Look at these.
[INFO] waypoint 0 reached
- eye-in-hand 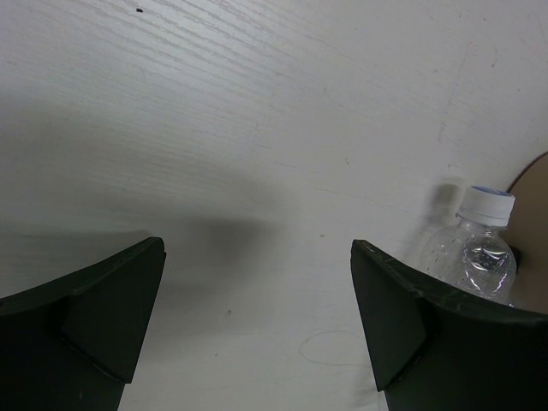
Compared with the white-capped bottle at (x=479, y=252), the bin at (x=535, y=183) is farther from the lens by 1.6 inches.
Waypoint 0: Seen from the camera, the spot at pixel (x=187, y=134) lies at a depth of 6.0 inches.
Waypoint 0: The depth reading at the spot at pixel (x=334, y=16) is 6.5 inches.
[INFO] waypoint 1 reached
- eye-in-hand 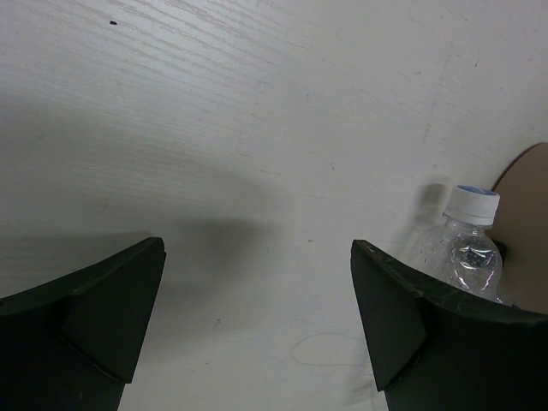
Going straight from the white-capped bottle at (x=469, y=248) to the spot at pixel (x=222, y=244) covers 6.9 inches.
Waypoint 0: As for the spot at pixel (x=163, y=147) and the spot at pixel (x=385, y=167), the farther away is the spot at pixel (x=385, y=167).
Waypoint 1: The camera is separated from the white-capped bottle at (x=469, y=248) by 9.2 inches.
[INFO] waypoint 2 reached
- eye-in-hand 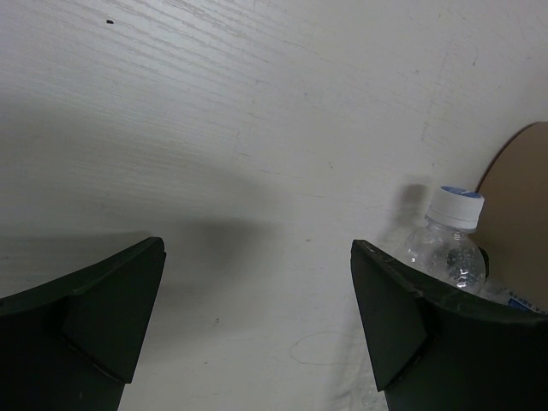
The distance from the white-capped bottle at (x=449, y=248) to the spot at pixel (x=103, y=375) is 9.0 inches.
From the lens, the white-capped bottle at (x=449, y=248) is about 9.5 inches away.
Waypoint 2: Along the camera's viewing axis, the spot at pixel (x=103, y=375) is 3.9 inches out.
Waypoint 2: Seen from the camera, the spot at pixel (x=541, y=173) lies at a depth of 10.2 inches.
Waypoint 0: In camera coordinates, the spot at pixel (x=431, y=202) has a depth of 10.0 inches.
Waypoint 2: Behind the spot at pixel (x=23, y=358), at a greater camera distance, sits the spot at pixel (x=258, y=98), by 3.8 inches.
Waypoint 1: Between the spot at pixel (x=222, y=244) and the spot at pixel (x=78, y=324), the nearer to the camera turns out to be the spot at pixel (x=78, y=324).
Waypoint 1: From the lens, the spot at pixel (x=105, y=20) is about 4.8 inches away.
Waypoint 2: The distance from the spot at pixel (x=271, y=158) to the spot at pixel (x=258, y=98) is 1.3 inches.
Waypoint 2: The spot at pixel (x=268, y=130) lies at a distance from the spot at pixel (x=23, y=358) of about 5.3 inches.
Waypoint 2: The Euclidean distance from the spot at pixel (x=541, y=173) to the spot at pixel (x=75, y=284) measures 12.6 inches.
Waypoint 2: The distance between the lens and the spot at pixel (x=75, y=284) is 3.6 inches.
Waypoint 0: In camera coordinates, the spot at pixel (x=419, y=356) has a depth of 3.2 inches.
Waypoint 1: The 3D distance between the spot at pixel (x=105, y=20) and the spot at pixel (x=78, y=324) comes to 4.2 inches.
